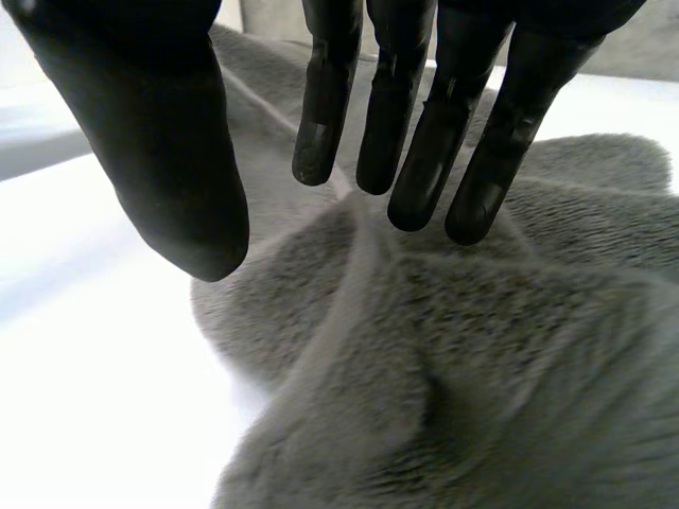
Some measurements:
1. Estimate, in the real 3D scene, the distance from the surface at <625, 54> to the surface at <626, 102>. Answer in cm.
Approx. 14 centimeters
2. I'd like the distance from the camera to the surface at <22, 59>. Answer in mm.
Approx. 501 millimeters
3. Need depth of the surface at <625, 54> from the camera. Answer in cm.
Approx. 58 centimeters
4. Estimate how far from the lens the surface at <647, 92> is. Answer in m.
Approx. 0.53 meters
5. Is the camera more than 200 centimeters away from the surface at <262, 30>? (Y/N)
N
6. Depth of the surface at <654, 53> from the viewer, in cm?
Approx. 57 centimeters
